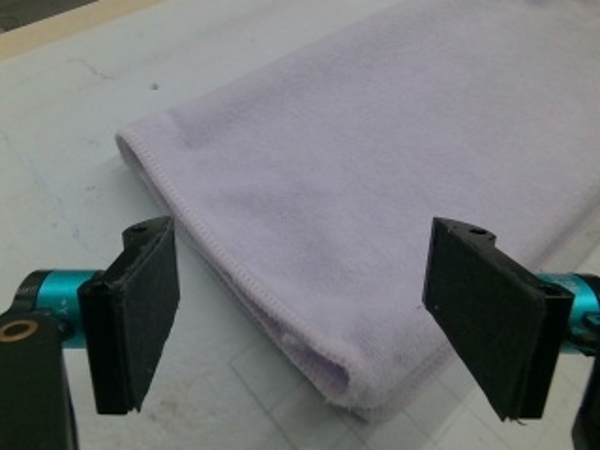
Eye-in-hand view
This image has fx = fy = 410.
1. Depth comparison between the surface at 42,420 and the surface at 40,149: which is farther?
I think the surface at 40,149.
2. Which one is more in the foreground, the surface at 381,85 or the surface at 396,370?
Closer: the surface at 396,370
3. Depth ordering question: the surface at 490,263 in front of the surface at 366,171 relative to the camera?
yep
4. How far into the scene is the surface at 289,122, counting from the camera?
Approximately 22.4 cm.
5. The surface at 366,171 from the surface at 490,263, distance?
They're about 13.2 cm apart.
